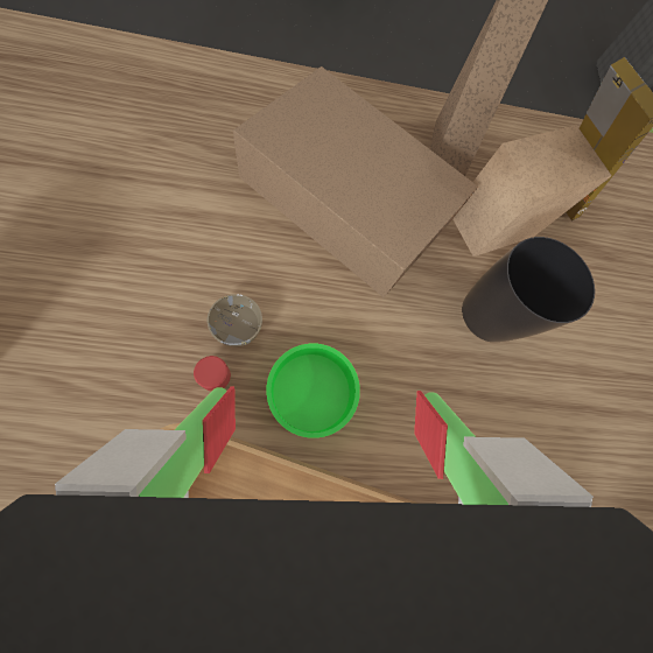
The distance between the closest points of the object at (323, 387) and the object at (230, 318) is 3 cm.
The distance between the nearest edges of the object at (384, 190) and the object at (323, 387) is 8 cm.
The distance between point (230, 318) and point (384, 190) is 19 cm.
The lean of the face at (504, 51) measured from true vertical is 36 degrees.
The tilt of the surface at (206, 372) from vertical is 90 degrees.
